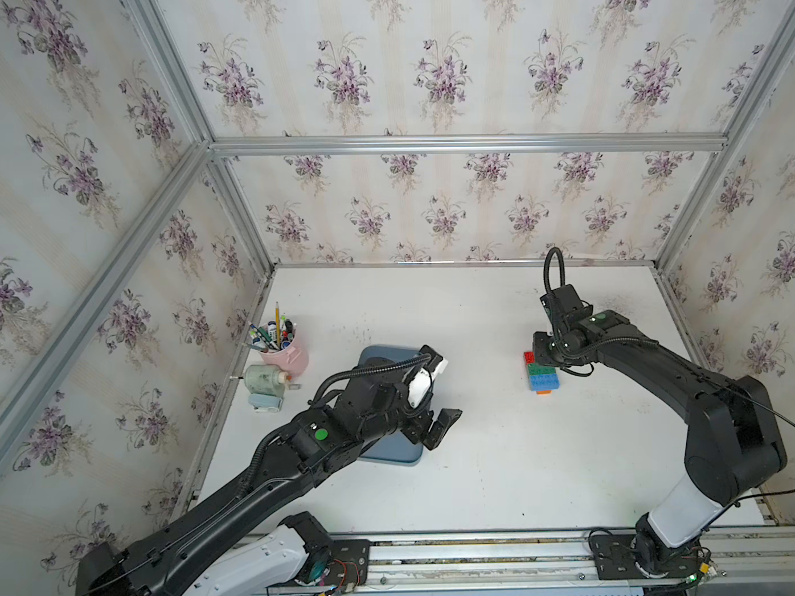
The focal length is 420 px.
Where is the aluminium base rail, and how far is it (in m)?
(514, 577), 0.740 m
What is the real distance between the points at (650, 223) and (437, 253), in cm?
61.8
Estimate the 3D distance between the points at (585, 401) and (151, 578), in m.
0.82
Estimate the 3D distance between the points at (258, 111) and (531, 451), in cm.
96.1
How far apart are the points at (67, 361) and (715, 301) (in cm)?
130.5
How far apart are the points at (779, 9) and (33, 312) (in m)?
1.35
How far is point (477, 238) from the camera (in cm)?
122.3
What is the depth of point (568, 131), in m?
0.99
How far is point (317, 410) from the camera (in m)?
0.55
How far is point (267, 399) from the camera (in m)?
0.92
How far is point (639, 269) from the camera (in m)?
1.26
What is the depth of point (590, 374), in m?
0.72
